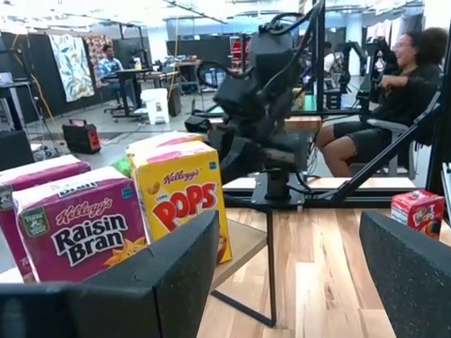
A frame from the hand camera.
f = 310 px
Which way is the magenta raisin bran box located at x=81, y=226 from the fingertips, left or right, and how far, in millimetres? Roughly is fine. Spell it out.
Left one hundred thirty-nine millimetres.
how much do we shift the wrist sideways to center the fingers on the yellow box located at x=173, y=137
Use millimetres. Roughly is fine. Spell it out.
Left one hundred twelve millimetres.
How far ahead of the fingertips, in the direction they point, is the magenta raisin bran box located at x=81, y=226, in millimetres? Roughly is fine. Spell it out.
Eighty-seven millimetres.
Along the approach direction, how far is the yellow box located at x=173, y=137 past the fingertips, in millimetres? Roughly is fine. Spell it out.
Two hundred twenty-seven millimetres.
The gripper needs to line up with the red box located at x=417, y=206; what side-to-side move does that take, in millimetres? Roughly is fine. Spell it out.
Right two hundred twenty-seven millimetres.
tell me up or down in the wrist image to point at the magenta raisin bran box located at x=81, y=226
Down.
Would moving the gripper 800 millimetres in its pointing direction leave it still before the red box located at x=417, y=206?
No.
